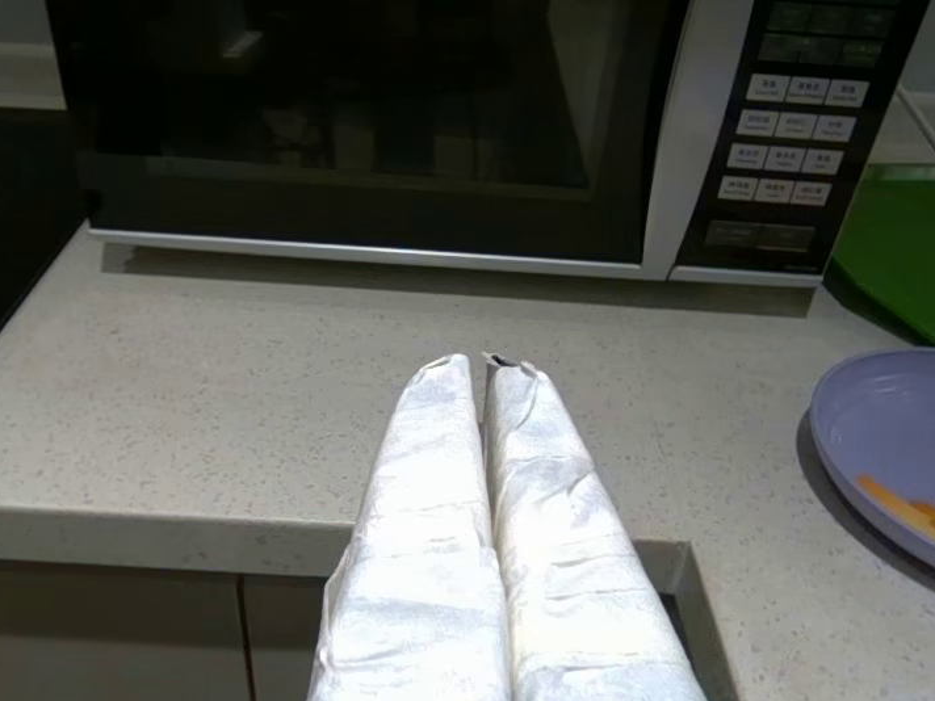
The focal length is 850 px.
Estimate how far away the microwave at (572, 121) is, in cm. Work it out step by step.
Physical size ~ 46.6 cm
Opposite edges: (71, 121), (880, 121)
Size in pixels = 880 - 71 = 809 px
Depth = focal length * physical size / size in pixels = 850 * 46.6 / 809 = 49.0 cm
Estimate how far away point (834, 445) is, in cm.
44.1
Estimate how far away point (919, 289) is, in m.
0.58
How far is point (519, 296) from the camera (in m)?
0.57
